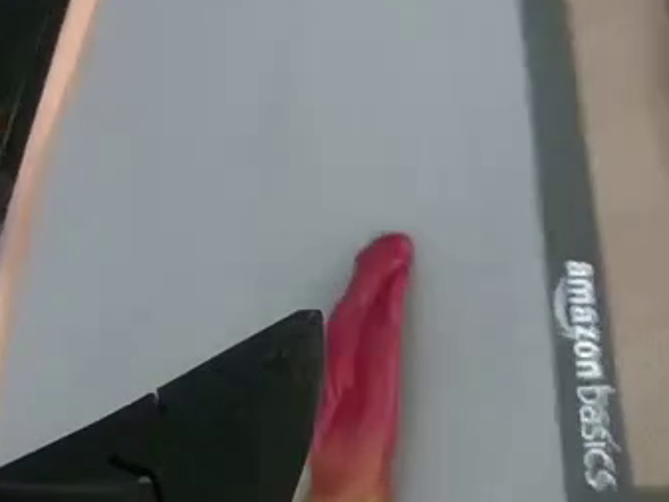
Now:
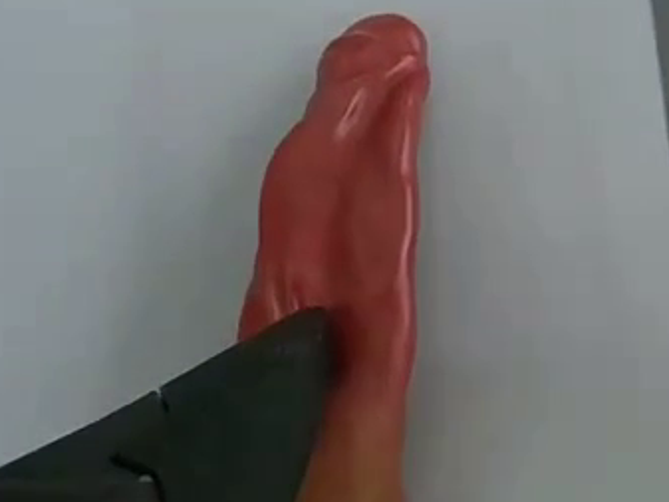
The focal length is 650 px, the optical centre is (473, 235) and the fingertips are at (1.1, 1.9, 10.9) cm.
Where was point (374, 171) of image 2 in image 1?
[378, 322]
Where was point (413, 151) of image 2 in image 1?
[400, 310]
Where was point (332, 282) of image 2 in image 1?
[358, 385]
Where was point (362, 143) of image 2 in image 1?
[372, 306]
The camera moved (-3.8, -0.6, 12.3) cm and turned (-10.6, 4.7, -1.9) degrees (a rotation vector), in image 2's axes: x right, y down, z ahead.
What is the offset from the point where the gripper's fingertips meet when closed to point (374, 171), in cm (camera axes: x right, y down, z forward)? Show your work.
In image 1: (378, 322)
Lens distortion: small
Corrected for the turn = (378, 322) rotated by (10.6, -4.7, 1.9) degrees = (323, 197)
Shift in x = 323 - 374 = -51 px
Pixels from centre = 323 - 473 = -150 px
Depth = (focal length × move right - pixels from centre × move ahead) / shift = (650 × (-3.8) - (-150) × 12.3) / (-51) = (-2470 - (-1845)) / (-51) = -625 / (-51) = 12.3 cm
Right of the camera = (x - centre x) × depth / focal length = (374 - 473) × 12.3 / 650 = -1.9 cm
Down from the camera = (y - centre y) × depth / focal length = (171 - 235) × 12.3 / 650 = -1.2 cm
From the fingertips = (right, down, depth) - fingertips = (-1.9, -1.2, 12.3) - (1.1, 1.9, 10.9) = (-3.0, -3.1, 1.4) cm
Is that point where the fingertips would close? no
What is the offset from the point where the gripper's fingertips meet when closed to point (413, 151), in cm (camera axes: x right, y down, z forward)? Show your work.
In image 1: (400, 310)
Lens distortion: small
Corrected for the turn = (400, 310) rotated by (10.6, -4.7, 1.9) degrees = (345, 186)
Shift in x = 345 - 413 = -68 px
Pixels from centre = 345 - 473 = -128 px
Depth = (focal length × move right - pixels from centre × move ahead) / shift = (650 × (-3.8) - (-128) × 12.3) / (-68) = (-2470 - (-1574.4)) / (-68) = -895.6 / (-68) = 13.2 cm
Right of the camera = (x - centre x) × depth / focal length = (413 - 473) × 13.2 / 650 = -1.2 cm
Down from the camera = (y - centre y) × depth / focal length = (151 - 235) × 13.2 / 650 = -1.7 cm
From the fingertips = (right, down, depth) - fingertips = (-1.2, -1.7, 13.2) - (1.1, 1.9, 10.9) = (-2.3, -3.6, 2.3) cm
Is that point where the fingertips would close? no
